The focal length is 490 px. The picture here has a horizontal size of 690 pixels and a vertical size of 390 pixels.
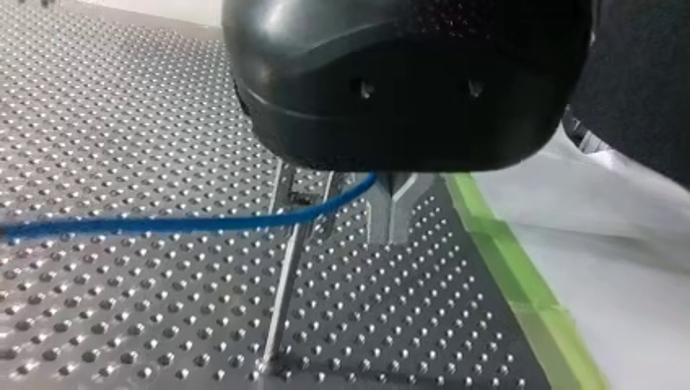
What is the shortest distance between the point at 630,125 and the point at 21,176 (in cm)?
79.9

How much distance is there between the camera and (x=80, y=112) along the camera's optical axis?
0.487 m

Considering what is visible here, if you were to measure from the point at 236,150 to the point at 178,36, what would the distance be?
32.1cm

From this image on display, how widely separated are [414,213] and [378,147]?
40.0 cm

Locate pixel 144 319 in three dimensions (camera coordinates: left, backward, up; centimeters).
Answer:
(12.8, -30.8, -6.8)

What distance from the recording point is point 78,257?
33.6 cm

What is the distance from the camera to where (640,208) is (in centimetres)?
64.4

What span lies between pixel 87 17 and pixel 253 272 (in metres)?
0.551

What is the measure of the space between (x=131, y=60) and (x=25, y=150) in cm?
23.8

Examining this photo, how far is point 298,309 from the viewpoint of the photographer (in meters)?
0.345

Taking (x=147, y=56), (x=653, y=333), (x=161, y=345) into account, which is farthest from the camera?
(x=147, y=56)

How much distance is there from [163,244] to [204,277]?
1.76 inches

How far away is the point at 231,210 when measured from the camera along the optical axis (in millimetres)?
420

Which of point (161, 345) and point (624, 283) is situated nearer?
point (161, 345)

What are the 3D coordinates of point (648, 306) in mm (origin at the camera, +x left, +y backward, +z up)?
(-272, -454, -88)

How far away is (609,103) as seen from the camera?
805 mm

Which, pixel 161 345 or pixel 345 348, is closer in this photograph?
pixel 161 345

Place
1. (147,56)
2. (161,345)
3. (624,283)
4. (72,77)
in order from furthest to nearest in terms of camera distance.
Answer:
1. (147,56)
2. (72,77)
3. (624,283)
4. (161,345)

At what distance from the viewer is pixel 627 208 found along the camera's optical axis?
0.630 m

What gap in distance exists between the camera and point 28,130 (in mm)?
442

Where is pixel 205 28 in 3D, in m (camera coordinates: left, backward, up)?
(0.227, -0.779, 0.286)

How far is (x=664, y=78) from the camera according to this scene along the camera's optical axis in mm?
720
